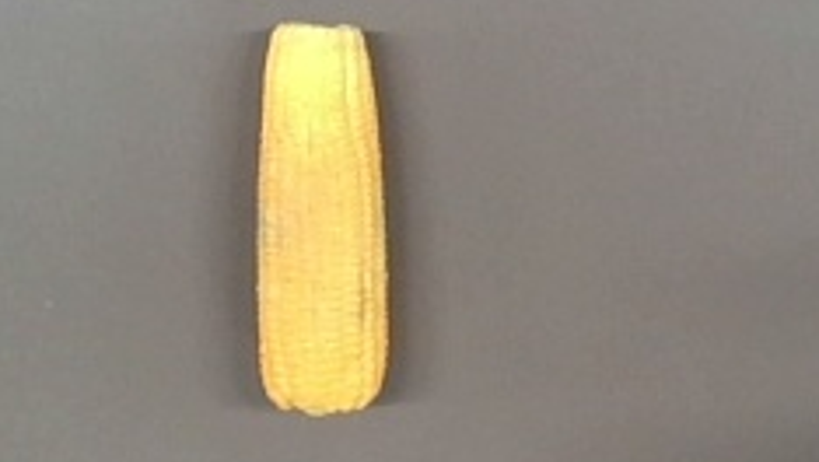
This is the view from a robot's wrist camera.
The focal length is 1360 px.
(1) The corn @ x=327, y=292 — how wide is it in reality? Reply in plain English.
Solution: To grasp the corn @ x=327, y=292, the gripper must open about 0.047 m.
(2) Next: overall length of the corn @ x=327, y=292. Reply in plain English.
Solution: The longest side of the corn @ x=327, y=292 is approximately 0.151 m.
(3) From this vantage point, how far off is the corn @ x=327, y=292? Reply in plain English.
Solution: In this image, the depth of the corn @ x=327, y=292 is roughly 0.523 m.
